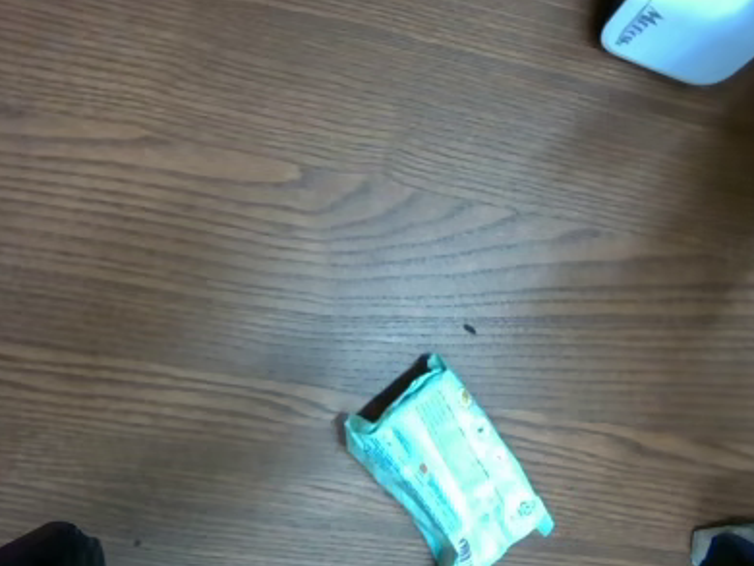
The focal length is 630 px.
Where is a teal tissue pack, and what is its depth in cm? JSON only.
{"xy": [424, 441], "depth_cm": 33.6}
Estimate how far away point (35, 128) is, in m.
0.328
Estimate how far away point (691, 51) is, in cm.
36.9
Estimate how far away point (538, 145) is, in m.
0.384
